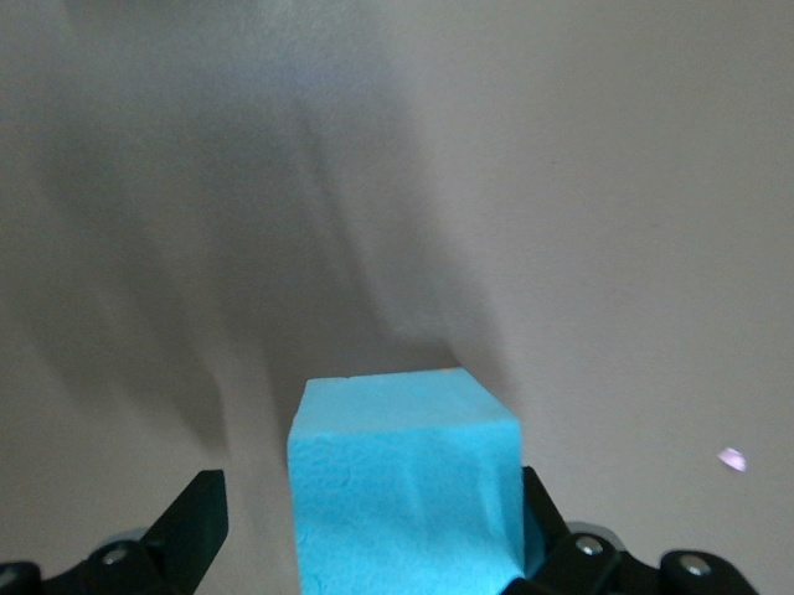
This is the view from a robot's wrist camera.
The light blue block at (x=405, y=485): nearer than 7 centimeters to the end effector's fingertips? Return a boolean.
true

